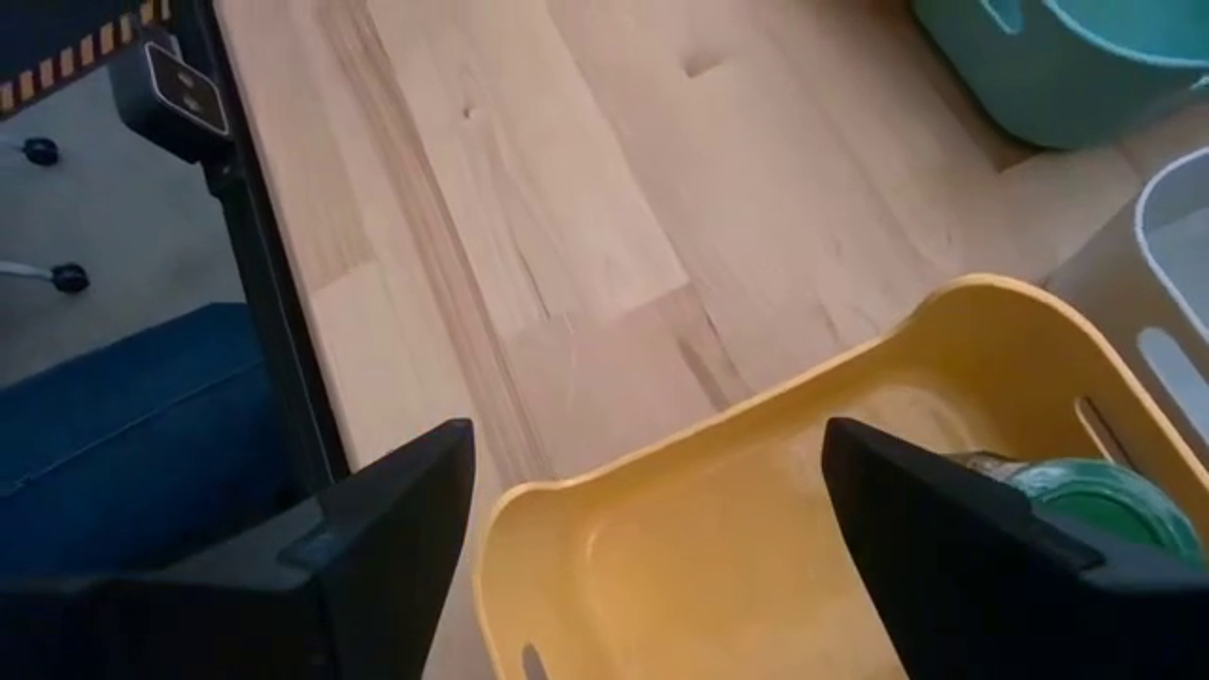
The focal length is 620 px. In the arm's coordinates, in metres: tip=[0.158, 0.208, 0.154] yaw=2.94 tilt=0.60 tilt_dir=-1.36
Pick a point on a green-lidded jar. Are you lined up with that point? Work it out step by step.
Green-lidded jar: at (1077, 495)
Spot straight below the gripper: (723, 451)
Error right in the image: about 0.089 m
Error up in the image: about -0.010 m
Image right, in the arm's axes = (cos(yaw), sin(yaw)) = (cos(2.94), sin(2.94)) = (-0.980, 0.200)
Image up, in the arm's axes = (-sin(yaw), cos(yaw)) = (-0.200, -0.980)
Move = error right * image right + error up * image up = 0.089 * (-0.980, 0.200) + (-0.010) * (-0.200, -0.980) = (-0.085, 0.028) m
New position = tip + move = (0.158, 0.208) + (-0.085, 0.028) = (0.073, 0.236) m
Length of the move = sqrt((-0.085)^2 + 0.028^2) = 0.089 m
Lined up (within 0.02 m)? 0.089 >= 0.02, so no
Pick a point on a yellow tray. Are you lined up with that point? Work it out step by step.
Yellow tray: at (758, 548)
Spot straight below the gripper: (723, 451)
Error right in the image: about 0.013 m
Error up in the image: about -0.039 m
Image right, in the arm's axes = (cos(yaw), sin(yaw)) = (cos(2.94), sin(2.94)) = (-0.980, 0.200)
Image up, in the arm's axes = (-sin(yaw), cos(yaw)) = (-0.200, -0.980)
Move = error right * image right + error up * image up = 0.013 * (-0.980, 0.200) + (-0.039) * (-0.200, -0.980) = (-0.005, 0.041) m
New position = tip + move = (0.158, 0.208) + (-0.005, 0.041) = (0.153, 0.249) m
Length of the move = sqrt((-0.005)^2 + 0.041^2) = 0.041 m
Lined up (within 0.02 m)? 0.041 >= 0.02, so no
